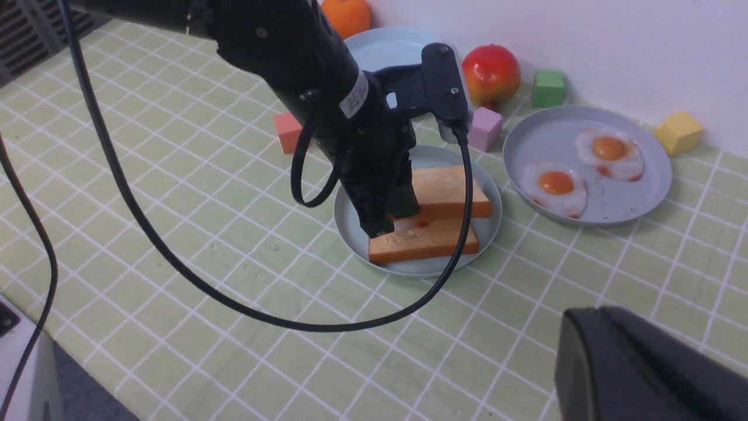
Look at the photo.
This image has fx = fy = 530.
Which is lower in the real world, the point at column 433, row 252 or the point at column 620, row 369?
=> point at column 433, row 252
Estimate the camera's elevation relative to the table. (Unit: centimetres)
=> 47.3
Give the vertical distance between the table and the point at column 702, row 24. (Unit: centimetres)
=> 14.1
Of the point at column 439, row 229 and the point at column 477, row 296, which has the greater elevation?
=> point at column 439, row 229
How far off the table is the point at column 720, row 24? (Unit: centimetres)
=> 14.6
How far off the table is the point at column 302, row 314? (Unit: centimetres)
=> 0.0
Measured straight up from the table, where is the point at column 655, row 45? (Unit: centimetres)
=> 10.3
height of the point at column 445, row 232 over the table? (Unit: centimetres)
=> 3.0
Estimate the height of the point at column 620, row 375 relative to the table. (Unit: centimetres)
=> 39.3
